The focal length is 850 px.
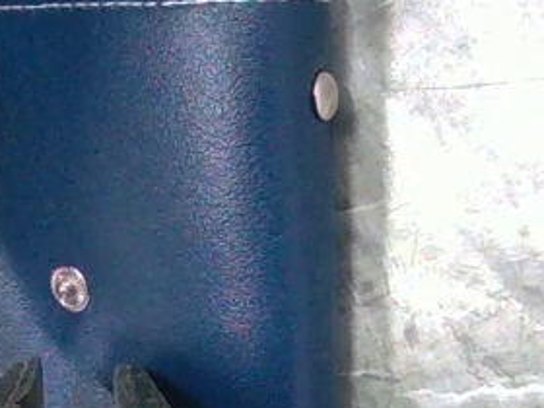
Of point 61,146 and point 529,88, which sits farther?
point 61,146

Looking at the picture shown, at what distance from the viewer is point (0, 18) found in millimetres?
138

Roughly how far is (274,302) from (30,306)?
0.181 ft

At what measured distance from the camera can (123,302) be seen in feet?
0.463

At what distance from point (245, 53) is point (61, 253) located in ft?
0.173

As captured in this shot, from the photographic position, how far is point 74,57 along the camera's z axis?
132 mm

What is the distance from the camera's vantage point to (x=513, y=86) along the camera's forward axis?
111 mm

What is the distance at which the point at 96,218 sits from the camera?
140 millimetres

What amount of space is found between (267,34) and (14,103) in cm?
5.0

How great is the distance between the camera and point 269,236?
0.403 ft

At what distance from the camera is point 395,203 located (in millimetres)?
124

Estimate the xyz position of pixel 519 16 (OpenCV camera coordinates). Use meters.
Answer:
(0.028, -0.022, 0.109)

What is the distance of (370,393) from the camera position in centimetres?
13.2

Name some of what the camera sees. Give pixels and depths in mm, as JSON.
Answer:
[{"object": "card holder", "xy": [146, 203], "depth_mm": 133}]

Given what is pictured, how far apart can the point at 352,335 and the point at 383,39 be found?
0.143ft

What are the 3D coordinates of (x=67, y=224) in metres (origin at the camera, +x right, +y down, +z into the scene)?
(-0.036, 0.003, 0.144)

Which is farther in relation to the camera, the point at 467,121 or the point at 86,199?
the point at 86,199

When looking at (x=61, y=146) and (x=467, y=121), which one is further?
(x=61, y=146)
